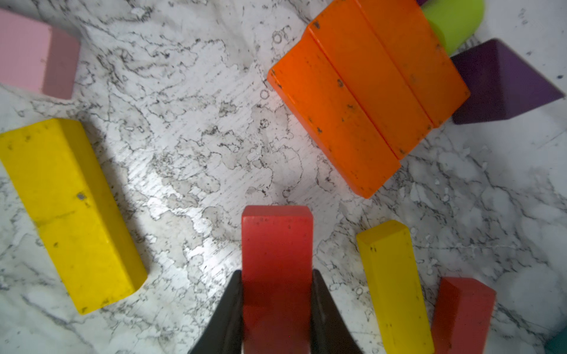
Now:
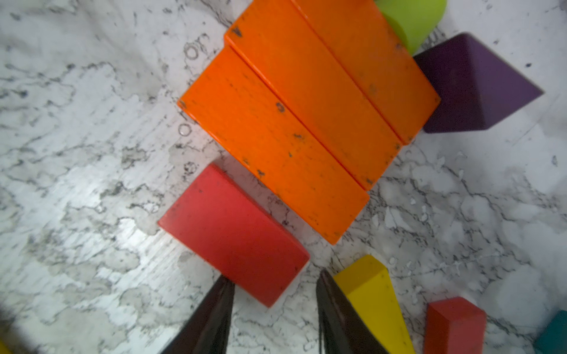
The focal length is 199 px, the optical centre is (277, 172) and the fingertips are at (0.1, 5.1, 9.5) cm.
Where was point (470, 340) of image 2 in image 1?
[478, 313]
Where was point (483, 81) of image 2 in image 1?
[508, 79]
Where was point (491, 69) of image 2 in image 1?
[516, 69]
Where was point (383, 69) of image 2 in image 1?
[423, 63]
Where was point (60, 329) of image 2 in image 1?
[161, 225]
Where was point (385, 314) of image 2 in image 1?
[403, 267]
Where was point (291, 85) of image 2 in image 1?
[350, 68]
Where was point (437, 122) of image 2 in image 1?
[465, 115]
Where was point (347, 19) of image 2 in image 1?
[398, 22]
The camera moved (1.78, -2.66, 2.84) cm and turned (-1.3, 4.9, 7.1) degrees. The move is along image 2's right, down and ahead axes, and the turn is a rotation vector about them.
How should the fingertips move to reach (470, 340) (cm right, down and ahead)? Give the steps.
Match in image 1: (478, 313)
Lens distortion: small
Corrected for the turn = (478, 313) rotated by (1.3, -4.9, -7.1) degrees = (458, 273)
Disparity in y = 273 - 340 = -67 px
Pixels from centre = 273 - 172 = 101 px
Depth = (focal length * move down - pixels from centre * move ahead) / disparity = (199 * (-2.66) - 101 * 2.84) / (-67) = (-529.34 - 286.84) / (-67) = -816.18 / (-67) = 12.2 cm
Right of the camera: about 11.9 cm
Down from the camera: about 9.7 cm
Offset = (right, down, depth) - fingertips = (11.9, 9.7, 12.2) - (0.1, 5.1, 9.5) = (11.8, 4.6, 2.7) cm
Would the fingertips close on that exact spot? no
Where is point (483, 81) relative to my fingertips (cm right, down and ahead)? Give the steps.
Match in image 1: (508, 79)
Lens distortion: small
Corrected for the turn = (508, 79) rotated by (1.3, -4.9, -7.1) degrees = (462, 57)
Disparity in y = 57 - 81 = -24 px
Pixels from centre = 57 - 172 = -115 px
Depth = (focal length * move down - pixels from centre * move ahead) / disparity = (199 * (-2.66) - (-115) * 2.84) / (-24) = (-529.34 - (-326.6)) / (-24) = -202.74 / (-24) = 8.4 cm
Right of the camera: about 8.8 cm
Down from the camera: about -3.6 cm
Offset = (right, down, depth) - fingertips = (8.8, -3.6, 8.4) - (0.1, 5.1, 9.5) = (8.7, -8.7, -1.1) cm
Would the fingertips close on that exact spot? no
